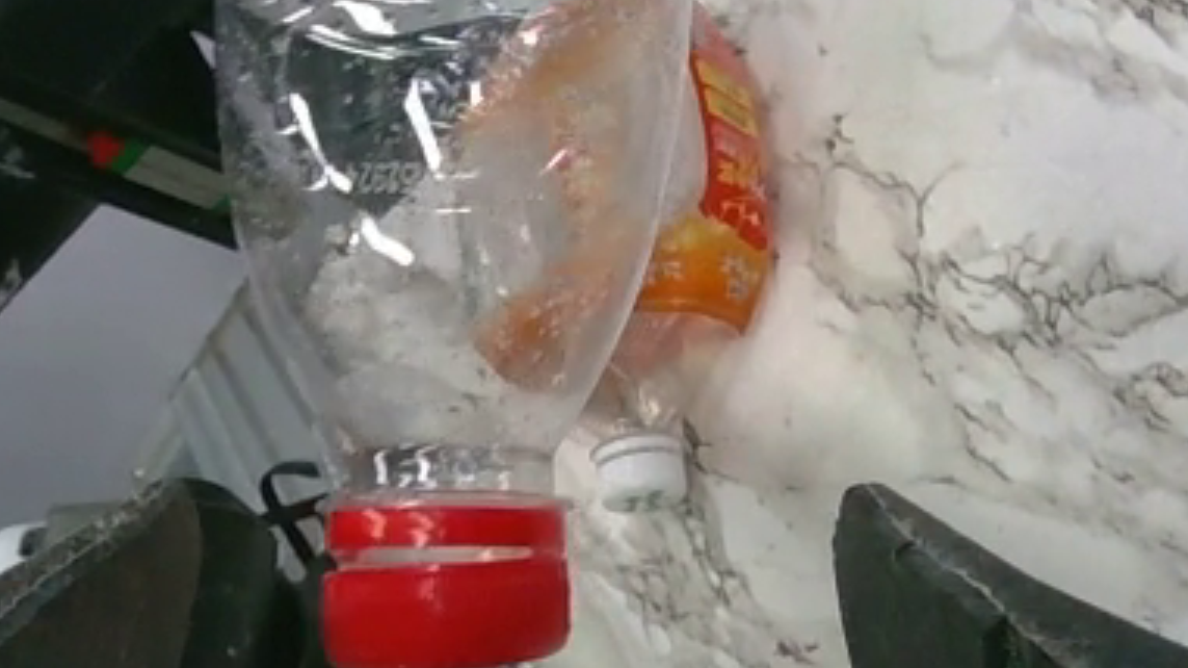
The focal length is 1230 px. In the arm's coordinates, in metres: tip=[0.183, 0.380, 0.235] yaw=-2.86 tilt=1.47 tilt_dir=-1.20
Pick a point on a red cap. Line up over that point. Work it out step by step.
Red cap: at (400, 616)
Spot straight below the gripper: (510, 518)
Gap right in the picture ≈ -0.007 m
Gap up in the picture ≈ -0.013 m
Picture right, in the arm's axes = (cos(yaw), sin(yaw)) = (cos(-2.86), sin(-2.86)) = (-0.961, -0.278)
Picture up, in the arm's axes = (-sin(yaw), cos(yaw)) = (0.278, -0.961)
Move = gap right · picture right + gap up · picture up = -0.007 · (-0.961, -0.278) + (-0.013) · (0.278, -0.961) = (0.003, 0.014) m
New position = tip + move = (0.183, 0.380) + (0.003, 0.014) = (0.186, 0.394) m
Distance to move = √(0.003² + 0.014²) = 0.014 m
Lined up before moving (within 0.02 m)? 0.014 < 0.02, so yes
